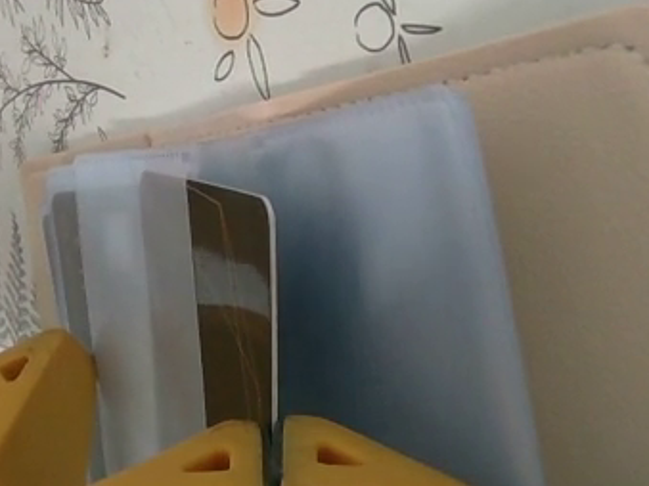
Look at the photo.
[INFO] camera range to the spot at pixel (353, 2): 3.9 in
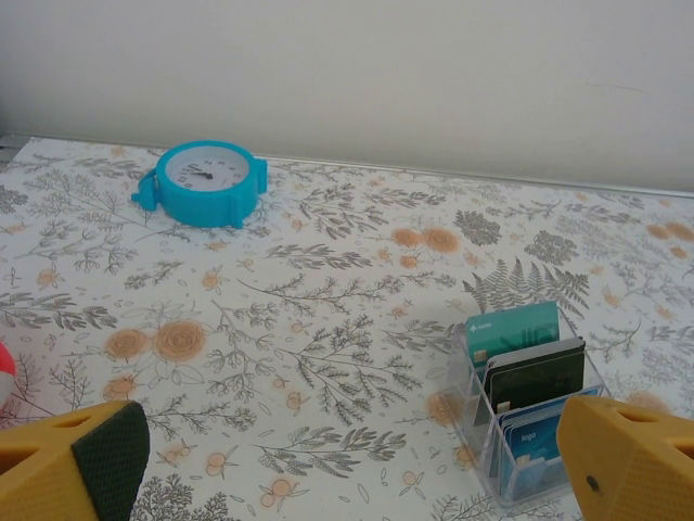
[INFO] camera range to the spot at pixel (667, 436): 2.7 in
